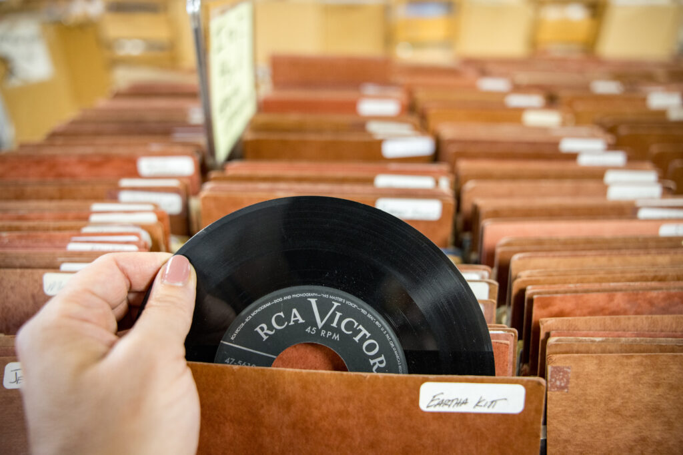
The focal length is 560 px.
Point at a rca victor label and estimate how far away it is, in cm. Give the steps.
Position in the image: (313, 327)
Edges: (231, 325), (397, 338)
Span in pixels = sqrt((397 - 231)^2 + (338 - 325)^2) = 167 px
Actual span: about 8.1 cm
Depth = focal length * actual span / span in pixels = 560 * 8.1 / 167 = 27.2 cm
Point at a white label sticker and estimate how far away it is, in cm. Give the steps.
Position in the image: (473, 397)
Edges: (421, 396), (524, 400)
Span in pixels = sqrt((524 - 421)^2 + (400 - 396)^2) = 103 px
Actual span: about 4.7 cm
Depth = focal length * actual span / span in pixels = 560 * 4.7 / 103 = 25.6 cm
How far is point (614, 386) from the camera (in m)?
0.269
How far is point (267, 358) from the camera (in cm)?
27.8
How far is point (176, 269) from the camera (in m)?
0.257
